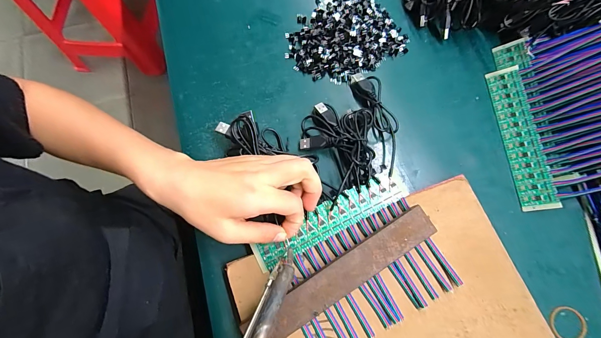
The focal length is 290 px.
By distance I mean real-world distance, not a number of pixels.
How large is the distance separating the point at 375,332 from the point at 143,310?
0.24m

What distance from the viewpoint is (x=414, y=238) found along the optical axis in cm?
27.4

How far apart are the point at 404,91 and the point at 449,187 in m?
0.13

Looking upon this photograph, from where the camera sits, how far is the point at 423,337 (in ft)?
0.88

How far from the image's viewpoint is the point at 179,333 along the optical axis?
0.36m

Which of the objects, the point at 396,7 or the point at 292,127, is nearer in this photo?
the point at 292,127

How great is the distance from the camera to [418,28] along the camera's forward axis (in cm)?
37.8

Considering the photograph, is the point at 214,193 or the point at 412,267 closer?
the point at 214,193

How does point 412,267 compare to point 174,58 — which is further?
point 174,58

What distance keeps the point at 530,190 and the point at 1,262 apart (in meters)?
0.44

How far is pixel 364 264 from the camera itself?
0.27m

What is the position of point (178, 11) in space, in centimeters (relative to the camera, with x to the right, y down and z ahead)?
(-15.7, -20.2, 37.9)

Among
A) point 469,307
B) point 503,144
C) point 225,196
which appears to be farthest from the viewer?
point 503,144

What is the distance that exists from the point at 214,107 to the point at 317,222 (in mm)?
179

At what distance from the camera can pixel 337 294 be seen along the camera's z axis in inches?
10.26

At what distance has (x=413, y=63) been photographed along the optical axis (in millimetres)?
365

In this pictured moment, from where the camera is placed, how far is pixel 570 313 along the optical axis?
290 millimetres

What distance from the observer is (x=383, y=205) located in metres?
0.30

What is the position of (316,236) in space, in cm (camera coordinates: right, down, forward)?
(1.6, 6.6, 29.0)

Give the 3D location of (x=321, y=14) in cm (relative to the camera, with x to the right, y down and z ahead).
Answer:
(2.7, -19.6, 37.5)

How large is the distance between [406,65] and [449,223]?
0.20m

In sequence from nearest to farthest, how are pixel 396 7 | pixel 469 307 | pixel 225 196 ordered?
1. pixel 225 196
2. pixel 469 307
3. pixel 396 7

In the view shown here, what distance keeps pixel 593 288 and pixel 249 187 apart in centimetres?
35.7
